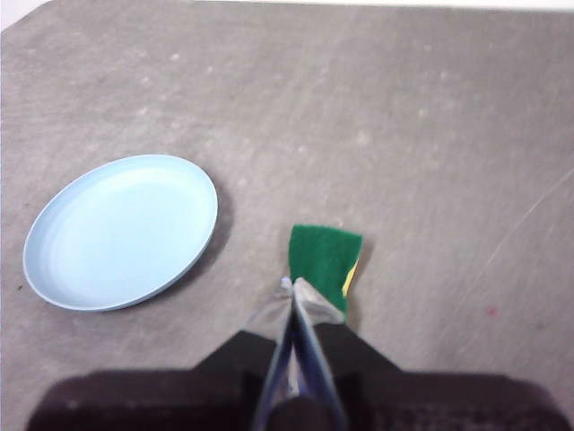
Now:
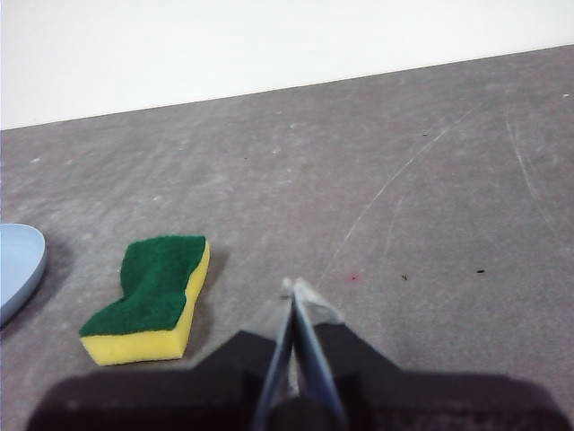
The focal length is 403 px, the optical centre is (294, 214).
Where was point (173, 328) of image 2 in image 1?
hidden
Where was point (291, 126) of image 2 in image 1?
[442, 76]
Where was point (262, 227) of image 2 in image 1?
[406, 220]
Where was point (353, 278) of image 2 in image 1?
[492, 312]
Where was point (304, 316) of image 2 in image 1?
on the gripper
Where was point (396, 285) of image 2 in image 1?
[532, 331]
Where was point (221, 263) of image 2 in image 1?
[367, 255]
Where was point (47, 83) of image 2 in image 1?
out of view
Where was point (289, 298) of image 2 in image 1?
on the gripper
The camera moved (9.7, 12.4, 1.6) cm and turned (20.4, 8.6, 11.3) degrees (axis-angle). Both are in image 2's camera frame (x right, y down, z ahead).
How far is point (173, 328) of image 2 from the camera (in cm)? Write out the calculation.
Same point in image 1: hidden, so can't triangulate
Estimated depth: about 25.7 cm
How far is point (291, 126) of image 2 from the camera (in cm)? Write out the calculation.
Same point in image 1: (442, 76)
Lens distortion: small
With the camera's turn undone = (442, 76) rotated by (-20.4, -8.6, -11.3) degrees = (356, 208)
Disparity in y = 208 - 126 = 82 px
Pixels from centre = 208 - 214 = -6 px
Depth = (focal length * move down - pixels from centre * move ahead) / disparity = (403 * 12.4 - (-6) * 1.6) / 82 = (4997.2 - (-9.6)) / 82 = 5006.8 / 82 = 61.1 cm
